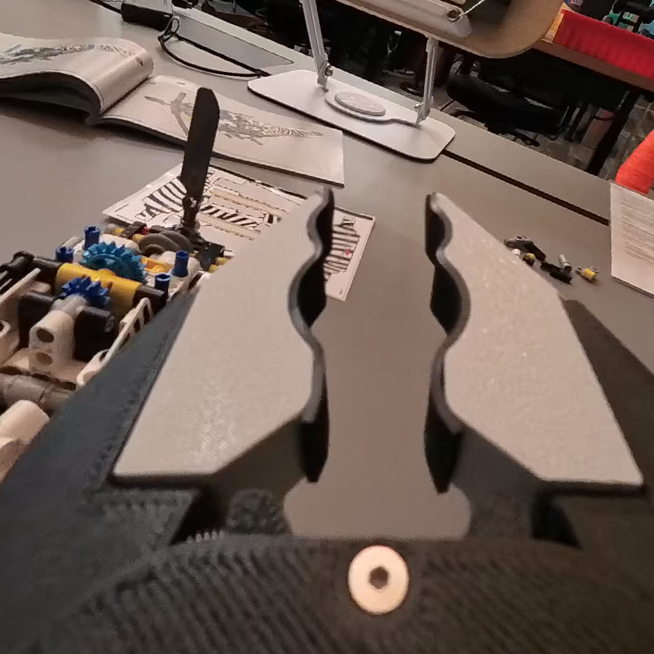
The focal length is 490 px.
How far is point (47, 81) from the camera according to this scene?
1.126 feet

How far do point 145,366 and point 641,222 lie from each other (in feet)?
1.862

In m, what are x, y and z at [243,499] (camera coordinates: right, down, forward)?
(-0.009, 0.020, 0.066)

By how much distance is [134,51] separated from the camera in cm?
41.9

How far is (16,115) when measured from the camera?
0.349 m

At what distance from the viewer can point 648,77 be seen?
1276mm

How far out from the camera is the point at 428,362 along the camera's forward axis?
0.259 m

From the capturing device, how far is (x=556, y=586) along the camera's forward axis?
0.053m

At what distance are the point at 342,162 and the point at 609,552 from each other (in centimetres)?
40.6

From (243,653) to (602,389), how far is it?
0.187ft

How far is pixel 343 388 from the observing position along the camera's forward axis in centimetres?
23.5

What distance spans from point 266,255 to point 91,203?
9.16 inches

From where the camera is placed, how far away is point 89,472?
7.2cm

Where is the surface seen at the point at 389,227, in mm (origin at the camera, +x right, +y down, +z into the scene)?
(49, -78, 357)

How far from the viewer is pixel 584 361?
7.7 cm

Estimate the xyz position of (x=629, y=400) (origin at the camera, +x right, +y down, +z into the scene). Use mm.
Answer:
(45, 10, 71)
